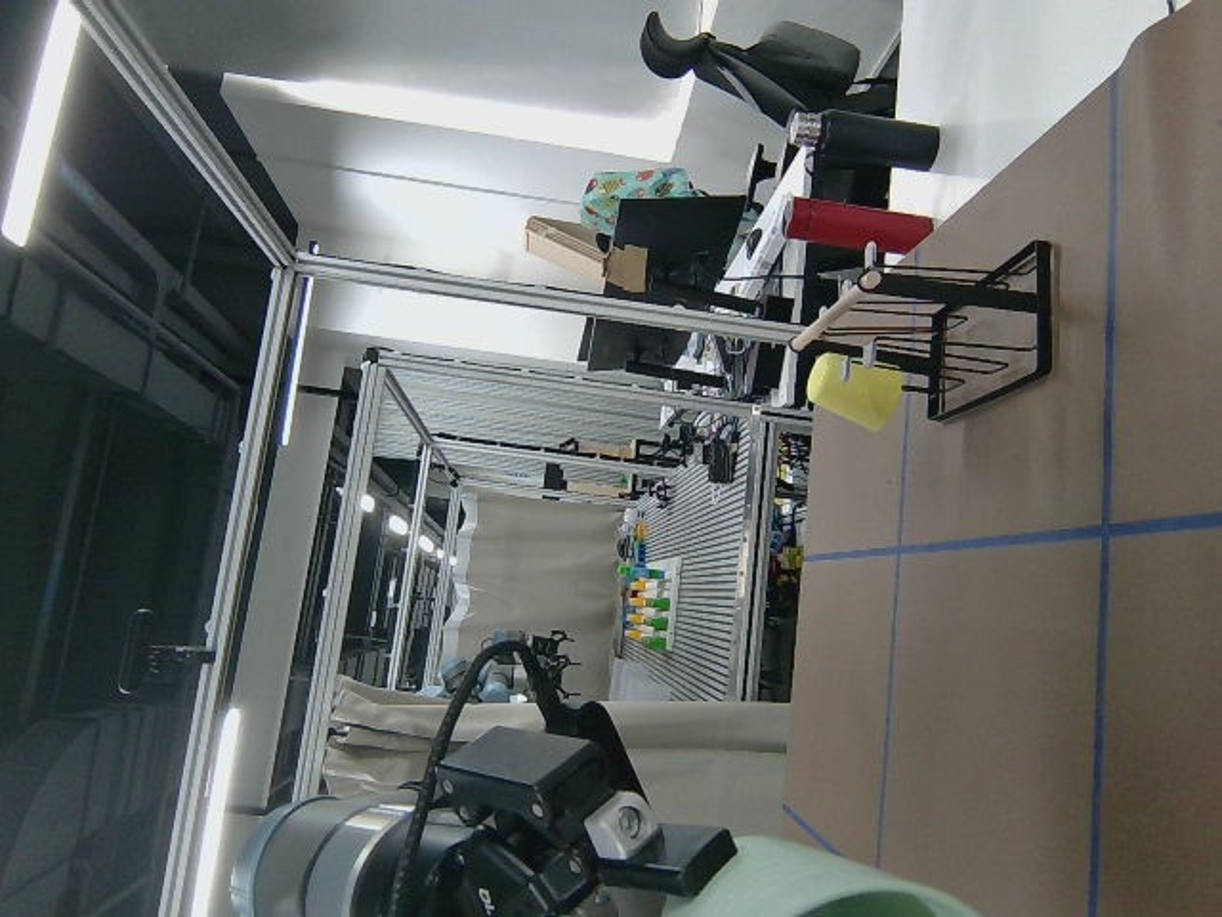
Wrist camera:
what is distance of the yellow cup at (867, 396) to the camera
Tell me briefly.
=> Close to 95.4 centimeters.
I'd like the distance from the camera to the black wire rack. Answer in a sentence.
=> I'd estimate 95.8 centimeters.
